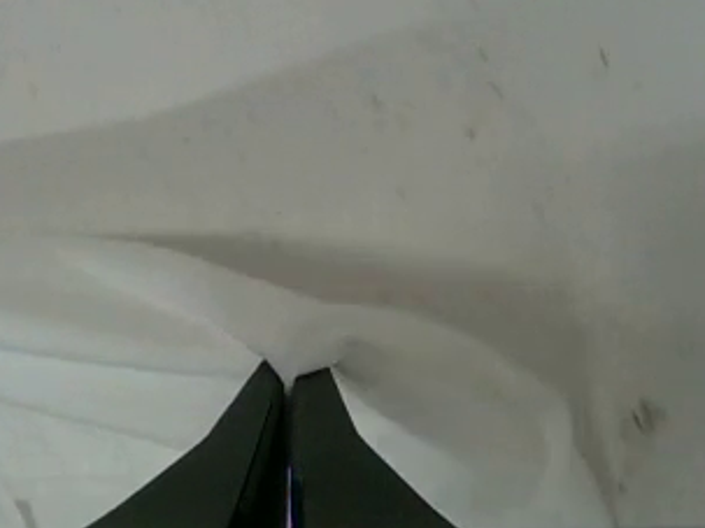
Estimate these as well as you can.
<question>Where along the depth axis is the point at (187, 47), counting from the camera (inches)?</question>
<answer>approximately 10.2 inches</answer>
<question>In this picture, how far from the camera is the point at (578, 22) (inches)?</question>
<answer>approximately 7.7 inches</answer>
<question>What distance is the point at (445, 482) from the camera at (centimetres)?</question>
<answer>approximately 22.7 centimetres</answer>
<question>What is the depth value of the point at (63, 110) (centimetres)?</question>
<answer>approximately 29.8 centimetres</answer>
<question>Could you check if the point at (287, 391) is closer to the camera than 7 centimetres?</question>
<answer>no</answer>
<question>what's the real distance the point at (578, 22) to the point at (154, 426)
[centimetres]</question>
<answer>approximately 16.9 centimetres</answer>
